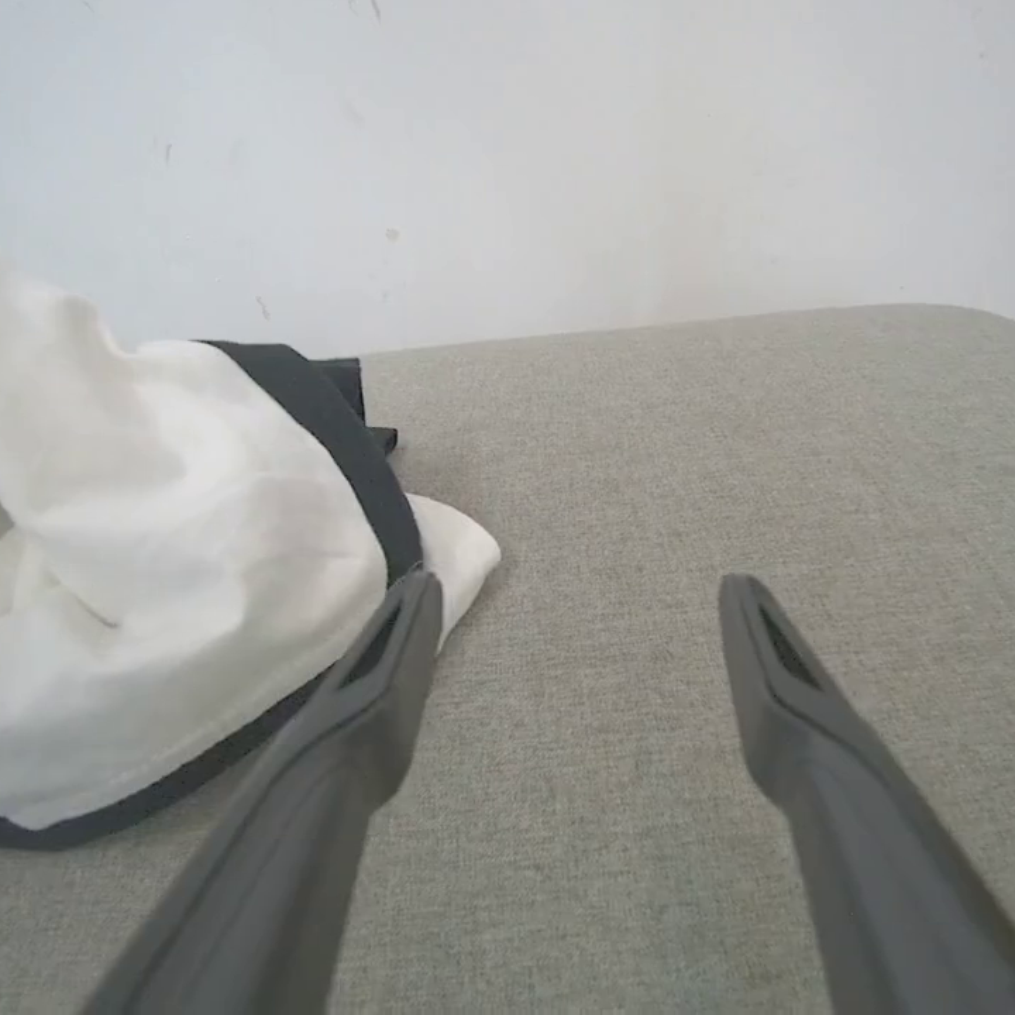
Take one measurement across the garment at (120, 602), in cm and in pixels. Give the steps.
Physical span ≈ 14.0 cm
Edge pixels: (59, 844), (187, 343)
Span in the image = sqrt((187 - 59)^2 + (844 - 343)^2) = 517 px
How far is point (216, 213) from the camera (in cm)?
54.9
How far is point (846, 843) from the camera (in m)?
0.066
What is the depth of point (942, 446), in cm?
31.0
